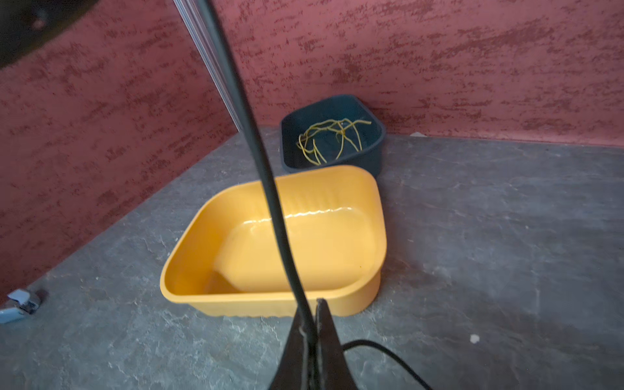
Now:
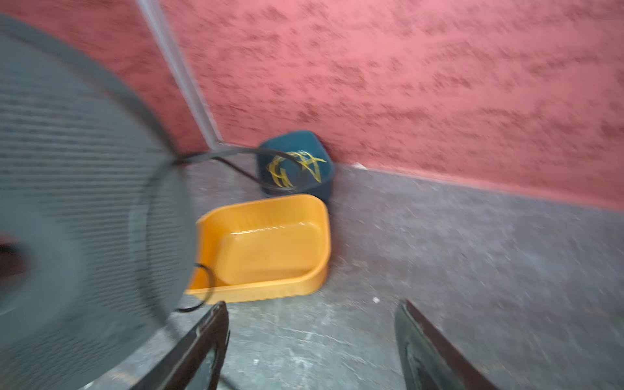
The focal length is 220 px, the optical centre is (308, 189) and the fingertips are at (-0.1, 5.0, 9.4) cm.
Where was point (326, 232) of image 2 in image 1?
[378, 220]
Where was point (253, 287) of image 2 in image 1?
[264, 300]
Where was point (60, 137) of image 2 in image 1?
out of view
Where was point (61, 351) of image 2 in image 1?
out of view
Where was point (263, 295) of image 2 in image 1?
[278, 311]
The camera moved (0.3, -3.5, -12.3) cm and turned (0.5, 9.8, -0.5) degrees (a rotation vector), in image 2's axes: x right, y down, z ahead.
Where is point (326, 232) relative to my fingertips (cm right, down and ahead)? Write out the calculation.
In image 1: (378, 220)
Lens distortion: small, but non-square pixels can throw off triangulation
Depth by eye ≈ 34.0 cm
Right of the camera ≈ 2.9 cm
Down from the camera ≈ 6.3 cm
Offset = (right, down, depth) - fingertips = (2.9, 6.3, 34.0) - (-0.1, 5.0, 9.4) = (3.0, 1.3, 24.6) cm
If I closed now, would that point be between the fingertips? no
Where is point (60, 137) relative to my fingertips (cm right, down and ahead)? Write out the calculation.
In image 1: out of view, so can't triangulate
Depth by eye ≈ 8.9 cm
Right of the camera = (x - centre x) × depth / focal length = (60 - 308) × 8.9 / 220 = -10.0 cm
Down from the camera = (y - centre y) × depth / focal length = (137 - 189) × 8.9 / 220 = -2.1 cm
Offset = (right, down, depth) - fingertips = (-10.0, -2.1, 8.9) - (-0.1, 5.0, 9.4) = (-9.9, -7.1, -0.5) cm
If I closed now, would that point be between the fingertips? no
